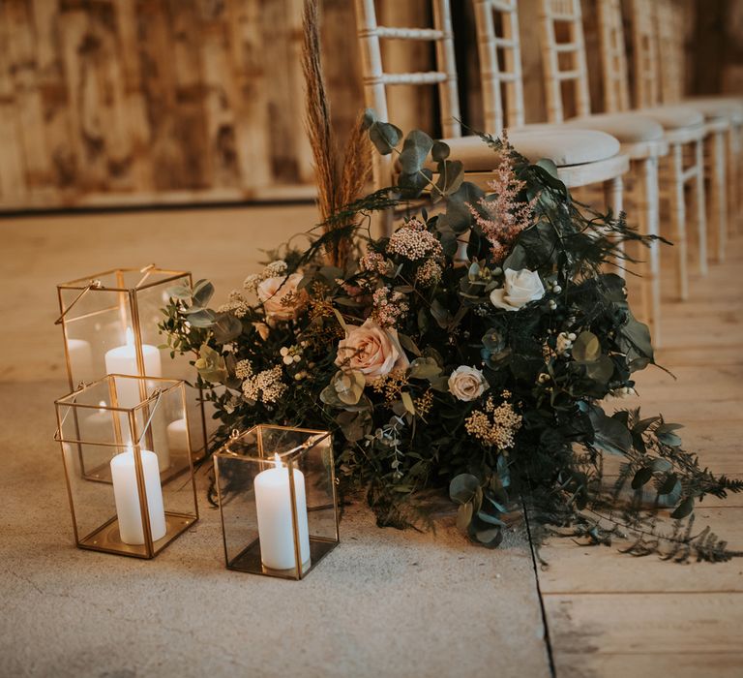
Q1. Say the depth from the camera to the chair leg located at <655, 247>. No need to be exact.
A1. 3.1 m

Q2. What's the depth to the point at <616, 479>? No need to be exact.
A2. 2.3 m

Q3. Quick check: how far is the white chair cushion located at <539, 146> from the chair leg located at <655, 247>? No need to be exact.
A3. 0.7 m

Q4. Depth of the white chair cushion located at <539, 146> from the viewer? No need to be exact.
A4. 2.6 m

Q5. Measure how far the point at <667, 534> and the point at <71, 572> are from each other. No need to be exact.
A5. 0.9 m

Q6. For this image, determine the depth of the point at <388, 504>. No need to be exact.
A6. 2.2 m

